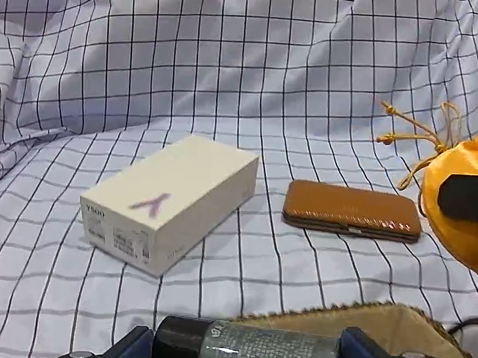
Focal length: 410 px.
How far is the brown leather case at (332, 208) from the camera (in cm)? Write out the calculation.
Real span ≈ 15.5 cm
Endpoints: (285, 201), (420, 222)
Span in pixels = √((420 − 285)² + (222 − 201)²) = 137 px
Distance from the camera = focal length × real span ÷ span in pixels = 410 × 15.5 ÷ 137 = 46.4 cm
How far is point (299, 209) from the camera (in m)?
0.438
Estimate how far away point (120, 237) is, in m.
0.353
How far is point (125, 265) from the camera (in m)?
0.365
